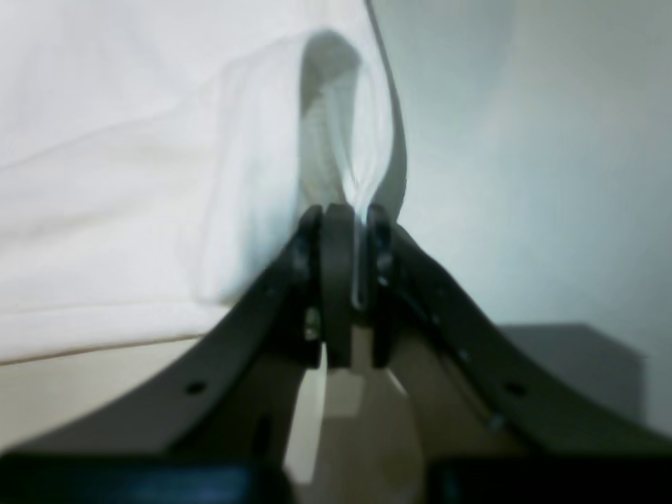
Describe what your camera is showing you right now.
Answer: A dark two-fingered gripper is pinching the edge of a piece of folded white fabric above a plain pale surface.
Let me know the depth of point (61, 169). No need to be exact.
Answer: Roughly 17 centimetres.
camera to point (578, 282) distance pls
No need to be exact.
Answer: Close to 12 centimetres.
What's the z-distance of the point located at (103, 174) from the camera? No need to be exact.
Answer: Roughly 16 centimetres.
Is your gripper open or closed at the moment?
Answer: Closed, pinching something.
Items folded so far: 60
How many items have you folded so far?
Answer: I have folded 60 items so far.
Estimate depth: point (528, 323). No need to be exact.
Answer: Depth: 13 centimetres.
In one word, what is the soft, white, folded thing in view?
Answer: Cloth
